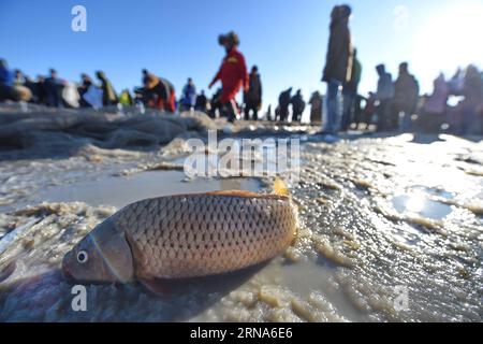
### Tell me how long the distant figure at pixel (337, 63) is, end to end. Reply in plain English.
The overall length of the distant figure at pixel (337, 63) works out to 170 cm.

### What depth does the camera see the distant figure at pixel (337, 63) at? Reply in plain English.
The distant figure at pixel (337, 63) sits 412 cm from the camera.

